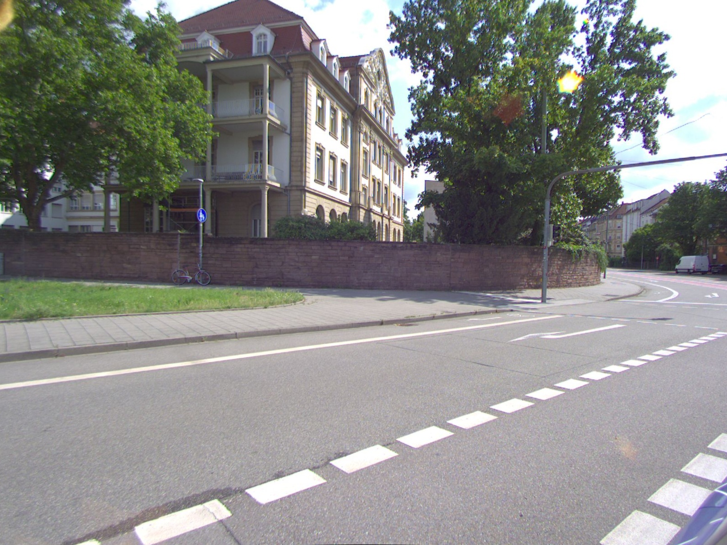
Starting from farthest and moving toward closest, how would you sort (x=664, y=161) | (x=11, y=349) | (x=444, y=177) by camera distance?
(x=444, y=177), (x=664, y=161), (x=11, y=349)

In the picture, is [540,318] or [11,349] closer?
[11,349]

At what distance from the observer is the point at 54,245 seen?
22698mm

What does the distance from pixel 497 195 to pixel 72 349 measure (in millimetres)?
19736

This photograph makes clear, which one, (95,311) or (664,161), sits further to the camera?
(664,161)

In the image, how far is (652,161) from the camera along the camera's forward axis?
16922mm

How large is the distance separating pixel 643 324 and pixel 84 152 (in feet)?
79.6

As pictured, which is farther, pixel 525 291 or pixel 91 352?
pixel 525 291

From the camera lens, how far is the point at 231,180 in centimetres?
3098

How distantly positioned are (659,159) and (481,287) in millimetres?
9544

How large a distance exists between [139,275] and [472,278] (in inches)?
642

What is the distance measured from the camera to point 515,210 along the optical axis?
21.7m

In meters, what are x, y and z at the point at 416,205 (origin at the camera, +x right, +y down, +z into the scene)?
(2.98, -3.62, 25.06)

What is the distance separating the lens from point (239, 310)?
12.0m

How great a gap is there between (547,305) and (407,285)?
6.75m

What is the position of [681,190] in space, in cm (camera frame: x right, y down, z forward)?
(5519, -1373, 7772)

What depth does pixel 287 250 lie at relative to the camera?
820 inches

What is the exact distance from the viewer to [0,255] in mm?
23679

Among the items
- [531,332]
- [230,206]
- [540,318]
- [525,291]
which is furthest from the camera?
[230,206]

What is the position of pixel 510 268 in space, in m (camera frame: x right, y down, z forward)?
(7.87, -0.22, 24.15)

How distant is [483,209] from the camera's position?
70.6 feet

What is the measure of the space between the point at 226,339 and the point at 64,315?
12.7 feet

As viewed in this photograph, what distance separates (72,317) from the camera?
389 inches
